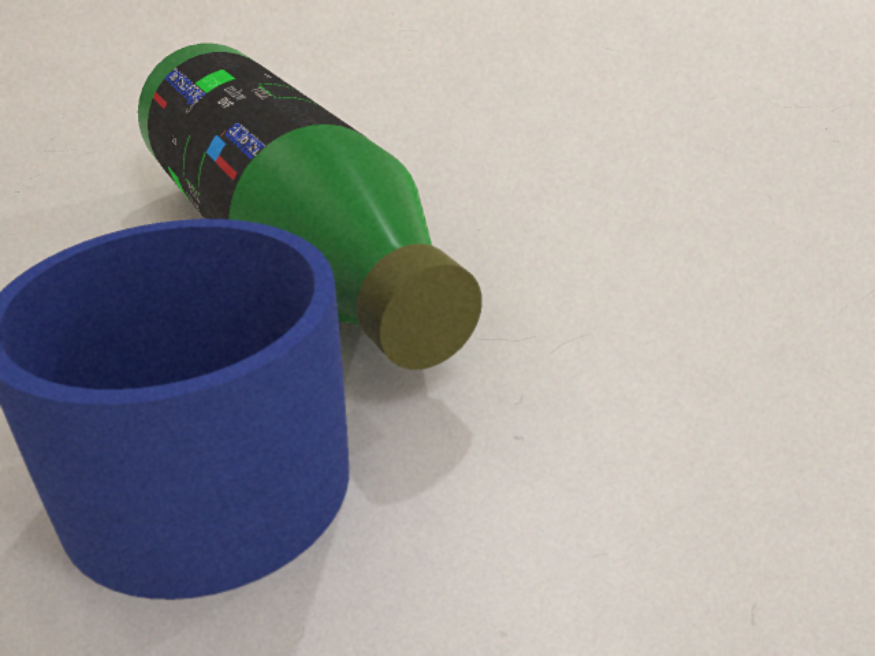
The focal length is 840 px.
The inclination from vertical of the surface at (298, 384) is 0 degrees.
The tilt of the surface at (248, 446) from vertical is 1 degree.
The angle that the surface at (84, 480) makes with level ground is 89 degrees.
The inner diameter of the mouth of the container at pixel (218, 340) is 0.063 m.
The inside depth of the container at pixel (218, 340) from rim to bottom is 0.052 m.
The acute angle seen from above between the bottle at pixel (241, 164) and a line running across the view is 59 degrees.
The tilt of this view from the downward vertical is 56 degrees.
